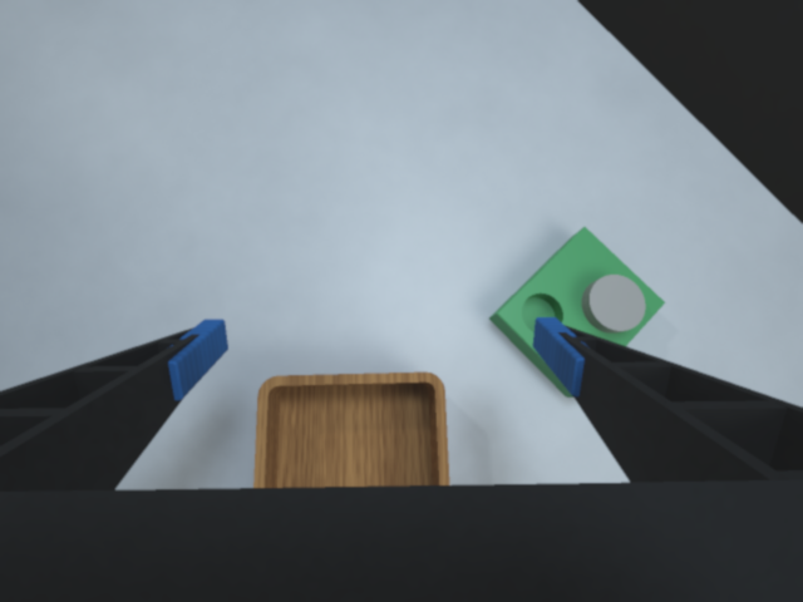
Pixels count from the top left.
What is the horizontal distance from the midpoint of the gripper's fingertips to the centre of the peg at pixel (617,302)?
approx. 12.5 cm

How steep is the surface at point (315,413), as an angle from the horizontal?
approx. 0°

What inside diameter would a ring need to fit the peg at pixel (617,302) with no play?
approx. 3.0 cm

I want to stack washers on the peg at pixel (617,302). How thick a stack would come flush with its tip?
approx. 0.8 cm

